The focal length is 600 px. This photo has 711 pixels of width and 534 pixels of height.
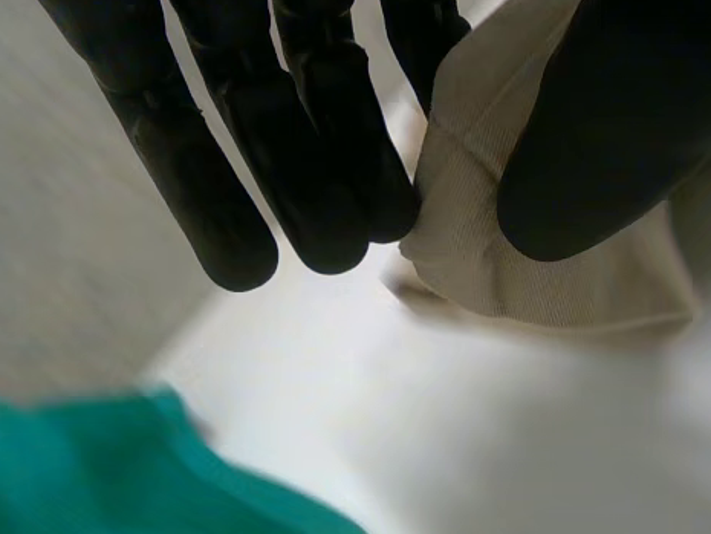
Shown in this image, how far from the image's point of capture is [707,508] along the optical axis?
143mm

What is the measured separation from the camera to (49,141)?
0.581 metres

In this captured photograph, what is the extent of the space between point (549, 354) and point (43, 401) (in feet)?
1.770

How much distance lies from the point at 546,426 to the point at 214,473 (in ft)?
0.642

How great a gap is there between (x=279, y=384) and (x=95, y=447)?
0.342ft

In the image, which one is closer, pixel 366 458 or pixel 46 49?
pixel 366 458

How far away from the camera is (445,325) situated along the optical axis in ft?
0.929

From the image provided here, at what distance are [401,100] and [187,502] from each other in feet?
1.719

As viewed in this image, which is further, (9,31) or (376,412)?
(9,31)

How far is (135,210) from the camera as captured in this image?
61.5cm

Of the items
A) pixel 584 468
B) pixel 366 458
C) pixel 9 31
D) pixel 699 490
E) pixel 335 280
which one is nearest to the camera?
pixel 699 490

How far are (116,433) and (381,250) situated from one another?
19.2cm

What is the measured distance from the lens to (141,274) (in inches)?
24.51

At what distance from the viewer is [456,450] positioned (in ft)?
0.719

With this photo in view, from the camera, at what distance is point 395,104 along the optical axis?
70.2 centimetres

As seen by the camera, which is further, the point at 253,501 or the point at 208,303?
the point at 208,303

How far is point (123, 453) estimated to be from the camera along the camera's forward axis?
1.100 ft

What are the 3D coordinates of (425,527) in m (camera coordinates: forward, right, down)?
(0.204, 0.024, 0.090)

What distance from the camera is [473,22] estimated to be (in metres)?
0.717

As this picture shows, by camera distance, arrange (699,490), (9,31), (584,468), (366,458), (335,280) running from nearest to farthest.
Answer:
1. (699,490)
2. (584,468)
3. (366,458)
4. (335,280)
5. (9,31)

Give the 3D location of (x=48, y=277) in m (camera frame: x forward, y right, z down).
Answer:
(0.591, -0.291, 0.010)

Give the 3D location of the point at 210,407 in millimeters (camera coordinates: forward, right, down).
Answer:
(423, -100, 98)

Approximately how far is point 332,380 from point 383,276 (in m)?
0.075
